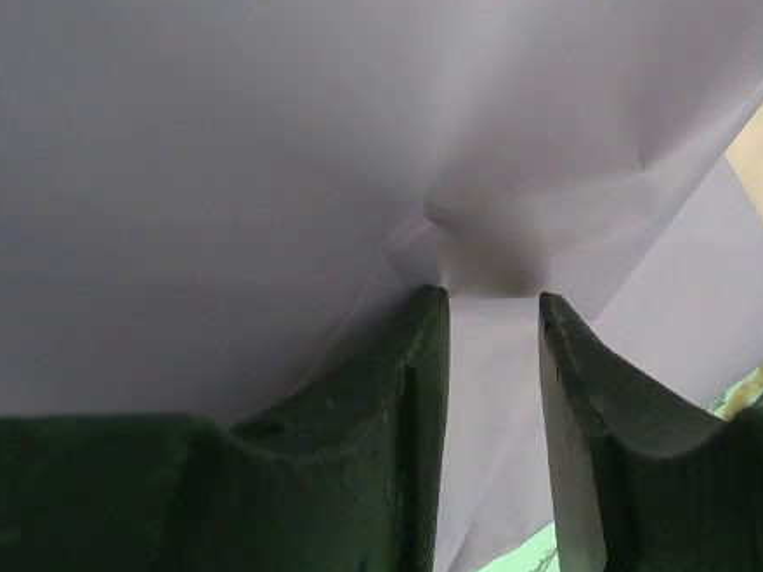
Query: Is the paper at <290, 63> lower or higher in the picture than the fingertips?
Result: higher
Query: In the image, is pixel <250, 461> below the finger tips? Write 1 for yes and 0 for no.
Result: 1
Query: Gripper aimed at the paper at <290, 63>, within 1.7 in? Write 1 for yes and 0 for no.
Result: 0
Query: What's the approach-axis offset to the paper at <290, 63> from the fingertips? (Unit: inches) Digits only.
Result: 0.4
